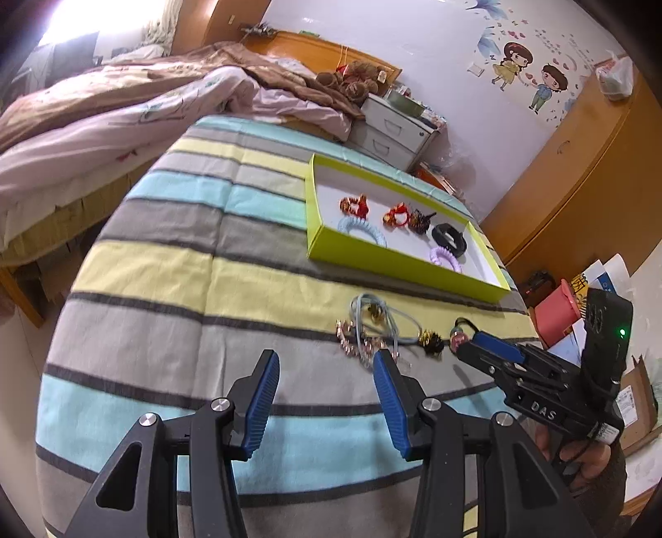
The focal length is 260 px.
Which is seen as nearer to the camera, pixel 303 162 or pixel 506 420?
pixel 506 420

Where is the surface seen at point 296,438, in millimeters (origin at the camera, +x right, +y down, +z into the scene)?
(-17, 81, 121)

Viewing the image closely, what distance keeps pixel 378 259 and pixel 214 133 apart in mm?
292

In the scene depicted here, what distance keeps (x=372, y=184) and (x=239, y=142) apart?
0.628ft

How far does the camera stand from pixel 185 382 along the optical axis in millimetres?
113

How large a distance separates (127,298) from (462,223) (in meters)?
0.44

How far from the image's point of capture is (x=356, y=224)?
25.5 centimetres

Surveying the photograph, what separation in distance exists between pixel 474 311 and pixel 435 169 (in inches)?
59.03

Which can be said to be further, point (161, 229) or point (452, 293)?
point (452, 293)

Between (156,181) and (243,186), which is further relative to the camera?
(243,186)

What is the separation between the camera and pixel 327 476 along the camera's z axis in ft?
0.37

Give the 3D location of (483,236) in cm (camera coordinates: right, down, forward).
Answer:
(32.8, -11.2, 45.9)

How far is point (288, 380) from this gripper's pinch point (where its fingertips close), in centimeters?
3.1

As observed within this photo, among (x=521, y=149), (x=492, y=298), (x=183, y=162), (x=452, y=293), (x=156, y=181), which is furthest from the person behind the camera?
(x=521, y=149)

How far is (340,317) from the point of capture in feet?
0.61

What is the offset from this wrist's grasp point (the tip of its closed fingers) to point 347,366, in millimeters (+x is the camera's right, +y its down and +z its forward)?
(13, 16, 34)

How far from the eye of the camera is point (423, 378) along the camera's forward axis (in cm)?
18.3

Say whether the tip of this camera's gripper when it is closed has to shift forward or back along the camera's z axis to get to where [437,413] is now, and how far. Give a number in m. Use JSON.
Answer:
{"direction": "back", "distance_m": 0.060}

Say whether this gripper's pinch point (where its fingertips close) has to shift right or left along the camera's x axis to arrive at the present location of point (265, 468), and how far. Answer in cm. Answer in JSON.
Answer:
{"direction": "left", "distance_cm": 3.2}

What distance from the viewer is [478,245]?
347mm

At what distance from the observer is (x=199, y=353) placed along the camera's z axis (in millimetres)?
127

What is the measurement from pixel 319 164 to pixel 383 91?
1431 mm

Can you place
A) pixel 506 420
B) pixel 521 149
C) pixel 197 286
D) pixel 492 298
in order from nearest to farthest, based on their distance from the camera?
pixel 506 420 → pixel 197 286 → pixel 492 298 → pixel 521 149

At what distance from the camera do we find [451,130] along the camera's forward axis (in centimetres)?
129.4

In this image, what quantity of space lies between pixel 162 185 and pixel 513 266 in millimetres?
1183

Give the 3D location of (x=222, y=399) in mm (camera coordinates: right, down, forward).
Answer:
(-37, 39, 78)

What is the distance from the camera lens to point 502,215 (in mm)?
1224
